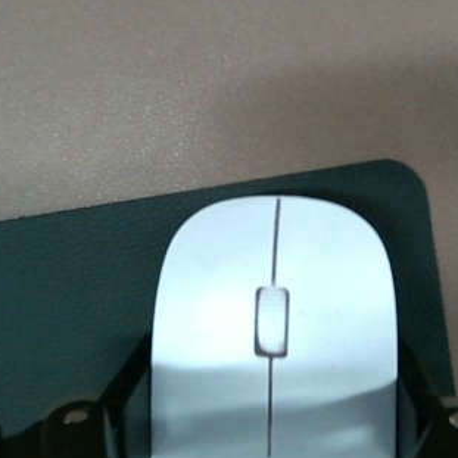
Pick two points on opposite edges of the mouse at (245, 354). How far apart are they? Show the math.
Physical span ≈ 5.6 cm
Edge pixels: (150, 354), (396, 354)
Apparent span = 396 − 150 = 246 px
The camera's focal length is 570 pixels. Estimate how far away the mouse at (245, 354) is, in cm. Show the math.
Distance = focal length × physical span / apparent span = 570 × 5.6 / 246 = 13.0 cm
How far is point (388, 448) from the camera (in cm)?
12.9
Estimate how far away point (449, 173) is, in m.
0.148
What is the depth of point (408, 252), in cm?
14.8
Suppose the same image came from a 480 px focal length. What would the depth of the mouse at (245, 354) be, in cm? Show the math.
Distance = focal length × physical span / apparent span = 480 × 5.6 / 246 = 10.9 cm
